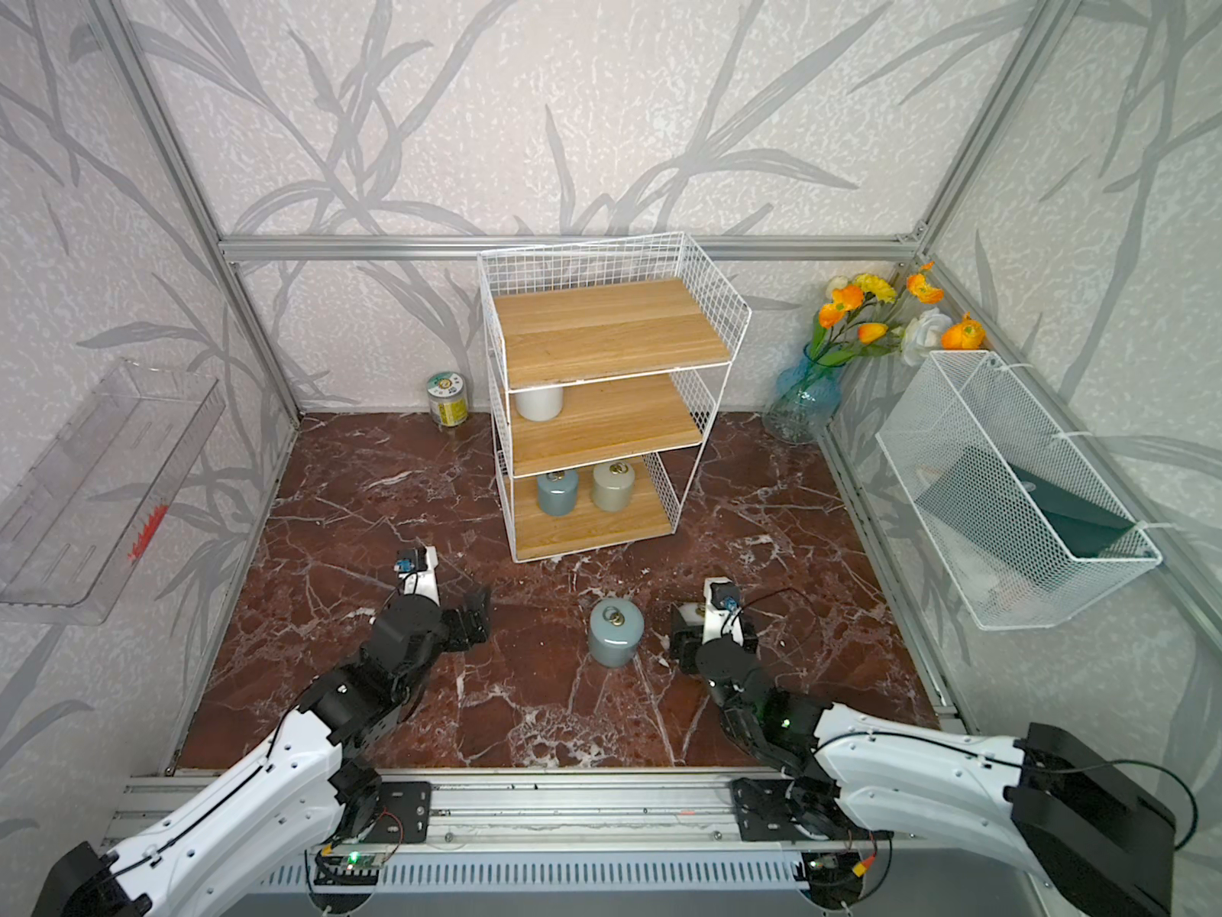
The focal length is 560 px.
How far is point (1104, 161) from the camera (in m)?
0.678
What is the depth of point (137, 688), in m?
0.802
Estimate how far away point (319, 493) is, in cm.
110.0
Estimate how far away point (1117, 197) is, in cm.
66.3
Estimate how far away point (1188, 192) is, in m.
0.593
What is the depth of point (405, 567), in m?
0.694
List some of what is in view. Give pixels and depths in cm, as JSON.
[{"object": "blue glass vase", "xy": [803, 404], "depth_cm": 112.8}, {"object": "small blue-grey canister", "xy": [558, 488], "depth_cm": 99.9}, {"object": "orange yellow artificial flowers", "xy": [863, 315], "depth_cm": 105.1}]
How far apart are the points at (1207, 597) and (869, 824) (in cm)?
39.9
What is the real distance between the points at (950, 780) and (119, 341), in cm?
107.1
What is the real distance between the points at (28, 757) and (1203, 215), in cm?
138.7
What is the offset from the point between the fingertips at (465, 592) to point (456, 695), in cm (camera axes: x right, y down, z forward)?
-1.8, 16.4, 3.4
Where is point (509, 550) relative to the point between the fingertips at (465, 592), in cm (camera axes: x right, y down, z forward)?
5.4, -3.2, 18.1
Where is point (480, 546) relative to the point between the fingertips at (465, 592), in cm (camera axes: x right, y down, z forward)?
0.0, -3.5, 20.5
